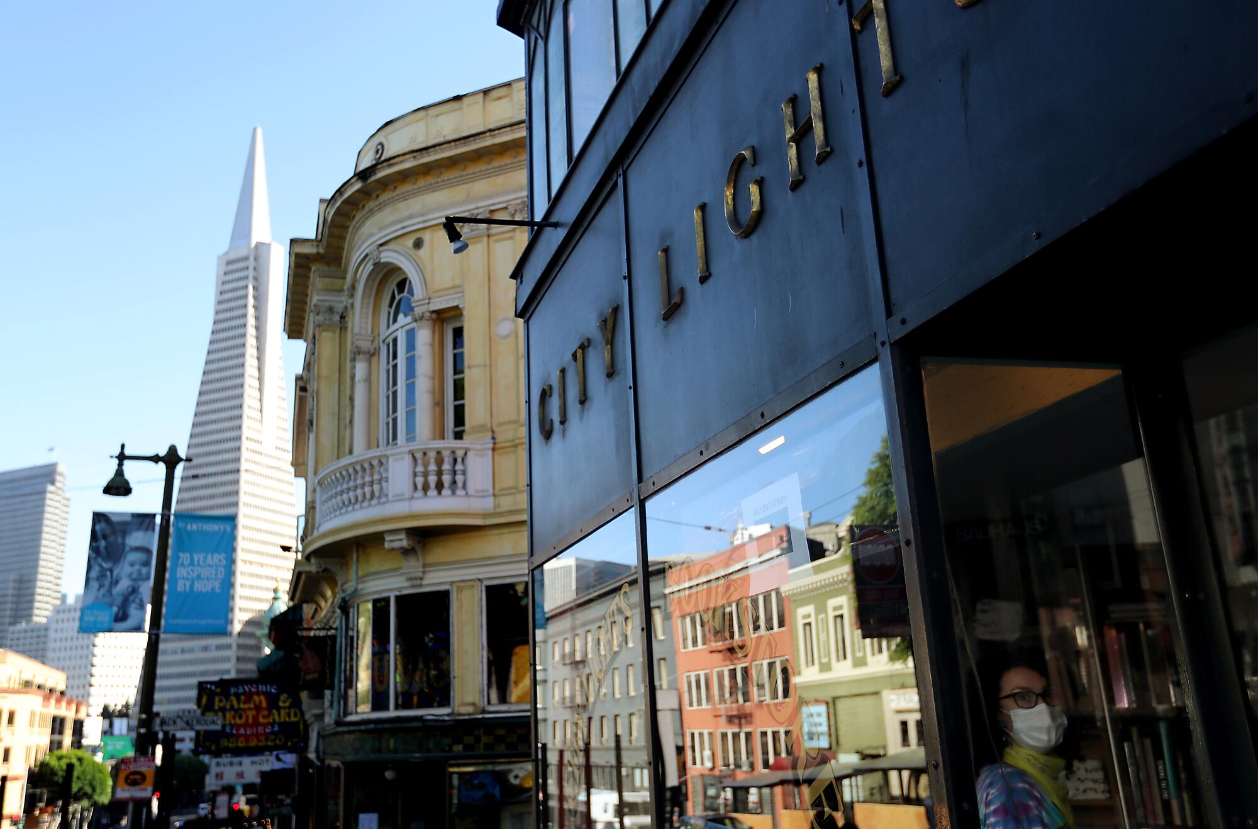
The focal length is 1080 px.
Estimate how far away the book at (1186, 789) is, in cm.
435.9
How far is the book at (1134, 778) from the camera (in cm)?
456.2
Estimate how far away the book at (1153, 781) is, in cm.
451.2
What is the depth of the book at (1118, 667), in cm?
464.1
